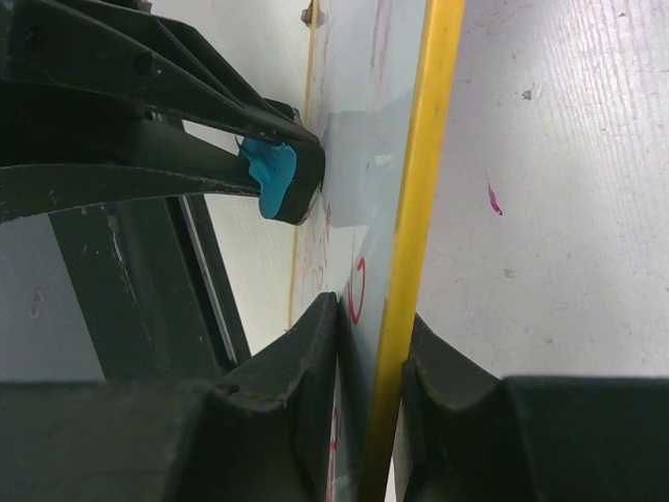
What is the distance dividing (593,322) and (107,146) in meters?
0.24

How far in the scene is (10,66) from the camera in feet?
0.41

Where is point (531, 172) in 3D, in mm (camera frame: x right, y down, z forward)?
(103, -41, 228)

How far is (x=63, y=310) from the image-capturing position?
1.404 ft

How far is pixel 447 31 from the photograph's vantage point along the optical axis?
0.248ft

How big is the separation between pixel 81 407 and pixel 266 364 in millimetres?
57

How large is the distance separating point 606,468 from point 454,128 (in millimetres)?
233

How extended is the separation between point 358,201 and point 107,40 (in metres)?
0.09

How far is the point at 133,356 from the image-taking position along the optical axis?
396 millimetres

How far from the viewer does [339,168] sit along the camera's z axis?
15.5 centimetres

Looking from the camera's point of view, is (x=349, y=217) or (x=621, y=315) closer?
(x=349, y=217)

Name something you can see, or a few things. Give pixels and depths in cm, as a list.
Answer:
- eraser [271, 178]: 19.4 cm

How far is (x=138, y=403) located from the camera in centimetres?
3.4

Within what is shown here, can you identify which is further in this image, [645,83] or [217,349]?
[217,349]

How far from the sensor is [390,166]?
9.2 cm

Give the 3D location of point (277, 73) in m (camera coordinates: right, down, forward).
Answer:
(-0.035, -0.109, 0.283)

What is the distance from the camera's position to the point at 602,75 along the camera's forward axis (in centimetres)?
20.5

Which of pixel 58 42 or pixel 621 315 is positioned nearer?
pixel 58 42
